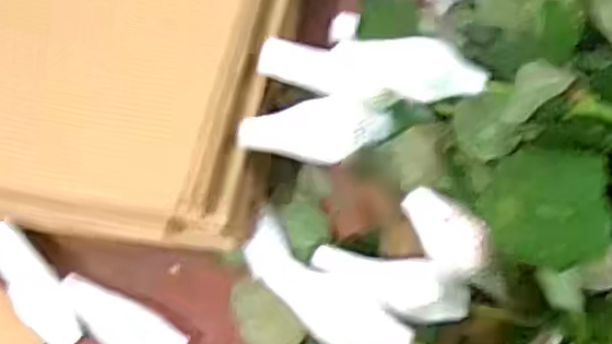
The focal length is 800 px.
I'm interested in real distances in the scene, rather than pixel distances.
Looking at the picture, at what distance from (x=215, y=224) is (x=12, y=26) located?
0.234 meters

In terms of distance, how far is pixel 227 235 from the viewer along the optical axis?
0.437 metres

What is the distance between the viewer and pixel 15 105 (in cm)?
55.4

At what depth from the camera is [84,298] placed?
450 mm

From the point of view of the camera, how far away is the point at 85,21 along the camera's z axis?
23.31 inches

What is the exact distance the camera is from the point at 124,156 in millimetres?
624

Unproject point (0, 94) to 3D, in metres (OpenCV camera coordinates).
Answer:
(-0.208, -0.053, 0.543)

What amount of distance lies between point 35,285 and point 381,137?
210mm

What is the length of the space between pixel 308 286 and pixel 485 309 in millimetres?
93

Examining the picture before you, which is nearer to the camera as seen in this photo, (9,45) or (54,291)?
(54,291)

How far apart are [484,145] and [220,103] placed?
143 millimetres

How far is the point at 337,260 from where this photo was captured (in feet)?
1.413

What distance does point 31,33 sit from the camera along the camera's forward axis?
0.559m

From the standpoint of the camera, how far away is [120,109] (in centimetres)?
62.0

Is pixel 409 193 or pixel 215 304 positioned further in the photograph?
pixel 215 304

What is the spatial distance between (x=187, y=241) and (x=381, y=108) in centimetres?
12.7

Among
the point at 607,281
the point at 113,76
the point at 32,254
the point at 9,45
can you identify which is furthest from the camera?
the point at 113,76

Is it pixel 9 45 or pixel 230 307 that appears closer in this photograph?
pixel 230 307

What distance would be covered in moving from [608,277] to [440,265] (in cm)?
8.9

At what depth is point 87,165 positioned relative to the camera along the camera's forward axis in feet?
1.985

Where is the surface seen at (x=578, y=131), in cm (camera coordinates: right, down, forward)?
(14.4, -2.1, 41.7)

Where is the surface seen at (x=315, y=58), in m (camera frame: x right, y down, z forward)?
(0.005, -0.063, 0.437)

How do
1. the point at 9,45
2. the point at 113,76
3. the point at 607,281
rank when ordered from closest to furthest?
1. the point at 607,281
2. the point at 9,45
3. the point at 113,76
